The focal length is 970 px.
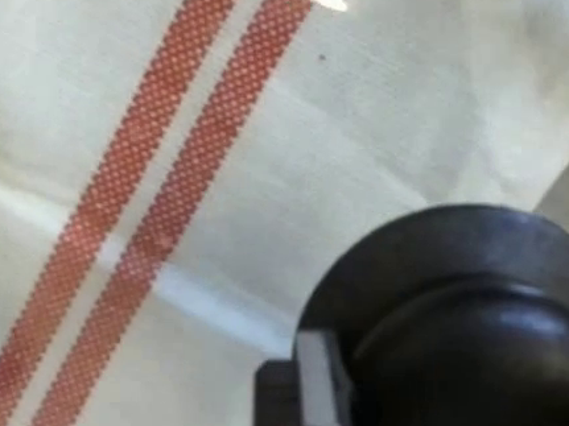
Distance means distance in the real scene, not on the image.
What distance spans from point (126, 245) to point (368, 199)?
5.8cm

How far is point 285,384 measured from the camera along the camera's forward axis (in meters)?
0.151

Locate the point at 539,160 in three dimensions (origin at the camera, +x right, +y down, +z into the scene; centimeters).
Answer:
(5.9, -1.2, 22.6)

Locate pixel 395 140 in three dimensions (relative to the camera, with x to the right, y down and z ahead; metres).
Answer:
(0.025, -0.016, 0.223)

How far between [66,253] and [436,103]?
0.092 meters

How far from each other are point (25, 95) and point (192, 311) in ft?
0.206

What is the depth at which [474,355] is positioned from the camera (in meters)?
0.150

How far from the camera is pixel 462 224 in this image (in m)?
0.170

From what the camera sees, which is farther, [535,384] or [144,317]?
[144,317]

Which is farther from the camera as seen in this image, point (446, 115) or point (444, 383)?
point (446, 115)

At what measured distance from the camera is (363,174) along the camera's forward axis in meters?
0.225

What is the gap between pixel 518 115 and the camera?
22.2 centimetres

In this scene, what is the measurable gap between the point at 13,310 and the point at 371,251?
0.102m

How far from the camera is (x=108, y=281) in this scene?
230 millimetres

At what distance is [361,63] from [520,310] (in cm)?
8.4

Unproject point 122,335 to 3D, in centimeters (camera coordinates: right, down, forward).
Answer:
(-4.0, 3.0, 23.4)

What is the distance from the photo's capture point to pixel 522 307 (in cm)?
15.2

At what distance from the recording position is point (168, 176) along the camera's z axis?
22.3cm

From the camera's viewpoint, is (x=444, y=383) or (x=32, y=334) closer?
(x=444, y=383)

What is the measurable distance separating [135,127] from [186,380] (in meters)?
0.065

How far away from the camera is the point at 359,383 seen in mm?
153
